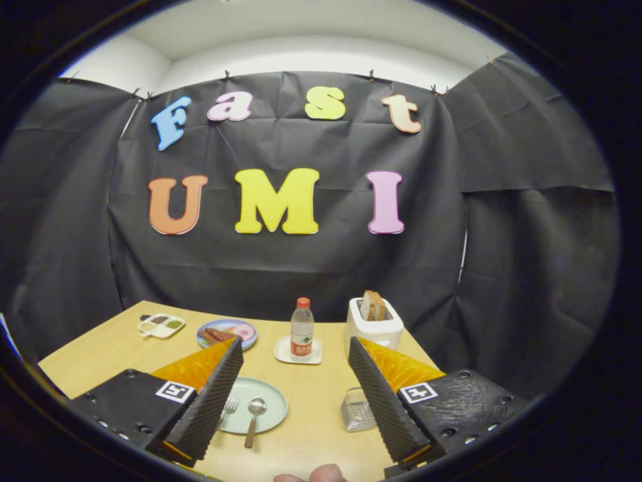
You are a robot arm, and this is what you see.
distance camera the bluish plate at column 226, row 324
Measure in cm. Format: JSON
Answer: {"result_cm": 66.2}
Which one is deeper in the image, the small white coaster at column 285, row 355 or the pale green plate at column 274, row 401? Format: JSON
Answer: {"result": "small white coaster"}
How far from the bluish plate at column 226, row 324 is pixel column 435, row 250 in cm? Format: JSON
Answer: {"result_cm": 93.9}
Can you tell how far pixel column 344, row 119 is from the camera in cm? Format: JSON
Answer: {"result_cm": 84.8}
How far away does pixel column 400, row 213 sit from the point where this was shot in cm? Format: JSON
Answer: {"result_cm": 88.1}
Camera distance of pixel column 344, row 91 in cm? Format: JSON
Answer: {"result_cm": 83.7}
How far off is pixel column 418, row 284 from whoever took this picture in cm? Format: JSON
Answer: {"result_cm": 90.4}
